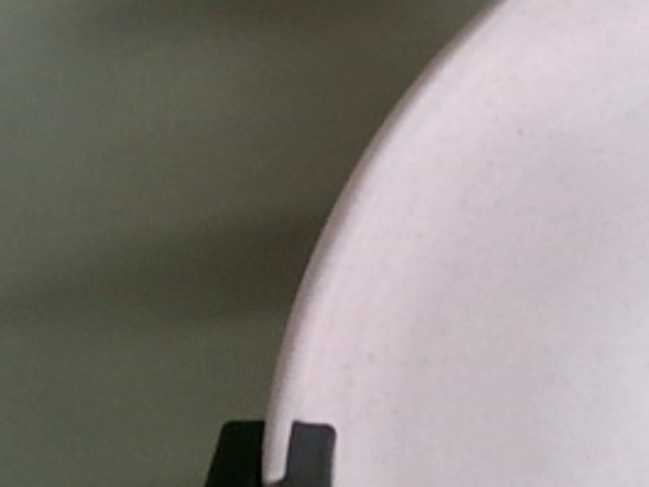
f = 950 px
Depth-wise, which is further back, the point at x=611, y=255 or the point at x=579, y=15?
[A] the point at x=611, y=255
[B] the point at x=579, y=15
[A]
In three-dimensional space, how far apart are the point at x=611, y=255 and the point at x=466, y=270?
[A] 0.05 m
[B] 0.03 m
[B]
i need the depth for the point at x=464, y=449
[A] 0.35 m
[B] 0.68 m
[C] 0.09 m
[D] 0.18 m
[D]
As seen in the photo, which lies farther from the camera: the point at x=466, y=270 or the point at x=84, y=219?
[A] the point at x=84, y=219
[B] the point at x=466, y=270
[A]
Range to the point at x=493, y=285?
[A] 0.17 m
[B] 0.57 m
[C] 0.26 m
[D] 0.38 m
[A]
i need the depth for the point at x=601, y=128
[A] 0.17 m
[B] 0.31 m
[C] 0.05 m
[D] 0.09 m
[A]
